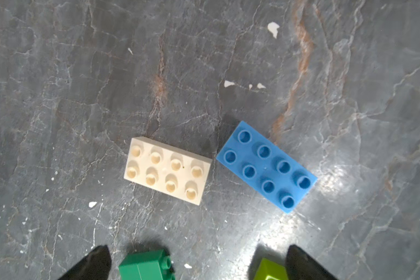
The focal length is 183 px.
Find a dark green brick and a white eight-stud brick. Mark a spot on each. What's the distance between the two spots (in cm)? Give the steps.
Dark green brick: pixel (147, 275), depth ≈ 15.7 cm
White eight-stud brick: pixel (168, 170), depth ≈ 13.9 cm
Difference in the image plane ≈ 8.8 cm
Depth difference = 15.7 − 13.9 = 1.8 cm
Total distance = √(difference in the image plane² + depth difference²) = √(8.8² + 1.8²) = 9.0 cm
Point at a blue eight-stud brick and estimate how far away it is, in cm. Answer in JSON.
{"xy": [265, 166], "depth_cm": 12.7}
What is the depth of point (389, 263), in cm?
14.0
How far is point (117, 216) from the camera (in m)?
0.172
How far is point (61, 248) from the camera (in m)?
0.187
